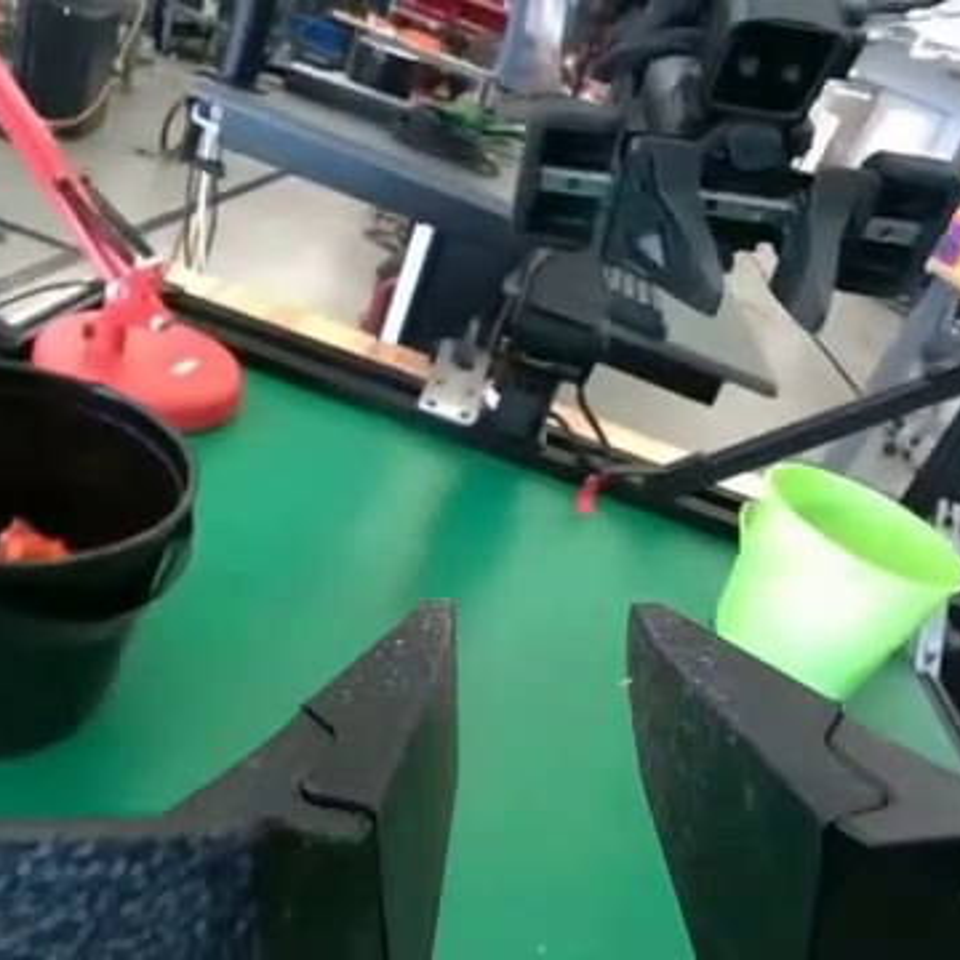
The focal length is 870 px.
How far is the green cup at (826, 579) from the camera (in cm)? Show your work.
Physical size ≈ 12.6 cm
Edge pixels: (740, 531), (916, 630)
Apparent size = sqrt((916 - 740)^2 + (630 - 531)^2) = 202 px
Depth = focal length * physical size / apparent size = 870 * 12.6 / 202 = 54.3 cm
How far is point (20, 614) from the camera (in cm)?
29.5
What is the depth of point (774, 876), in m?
0.067
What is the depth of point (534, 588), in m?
0.597
